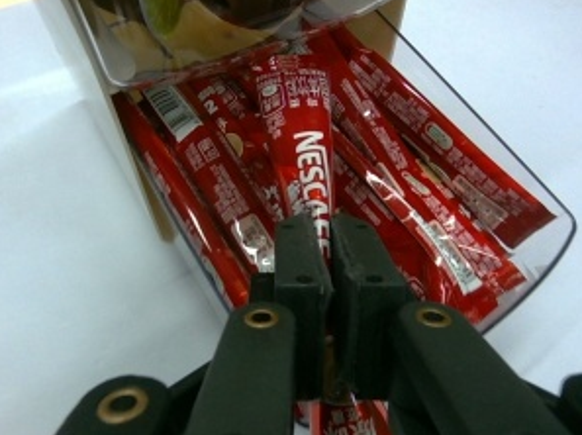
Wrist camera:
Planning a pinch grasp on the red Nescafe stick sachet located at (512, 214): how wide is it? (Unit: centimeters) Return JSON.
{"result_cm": 1.8}

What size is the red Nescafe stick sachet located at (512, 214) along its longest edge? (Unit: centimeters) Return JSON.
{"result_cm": 11.6}

